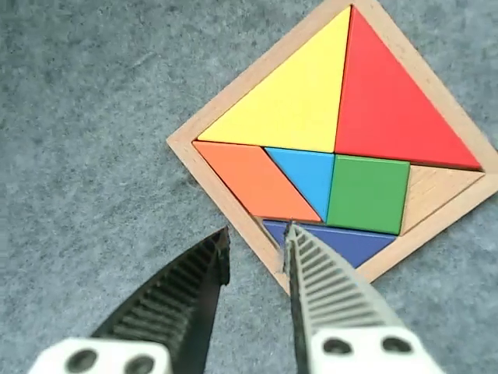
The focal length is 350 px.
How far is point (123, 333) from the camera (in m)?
0.081
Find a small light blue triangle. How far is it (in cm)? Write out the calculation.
Pixel: (307, 171)
Edges: (294, 184), (331, 153)
Span in the image = sqrt((331 - 294)**2 + (184 - 153)**2) = 48 px
True span ~ 2.3 cm
Distance = focal length * true span / span in the image = 350 * 2.3 / 48 = 16.8 cm
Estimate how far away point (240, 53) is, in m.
0.181
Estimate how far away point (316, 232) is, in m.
0.175
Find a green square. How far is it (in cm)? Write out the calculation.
Pixel: (368, 193)
Edges: (331, 189), (405, 199)
Span in the image = sqrt((405 - 331)**2 + (199 - 189)**2) = 75 px
True span ~ 3.5 cm
Distance = focal length * true span / span in the image = 350 * 3.5 / 75 = 16.3 cm
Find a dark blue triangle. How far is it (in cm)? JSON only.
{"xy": [350, 242], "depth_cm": 17.3}
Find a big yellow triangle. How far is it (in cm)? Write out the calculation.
Pixel: (292, 100)
Edges: (272, 71), (334, 142)
Span in the image = sqrt((334 - 272)**2 + (142 - 71)**2) = 94 px
True span ~ 4.6 cm
Distance = focal length * true span / span in the image = 350 * 4.6 / 94 = 17.1 cm
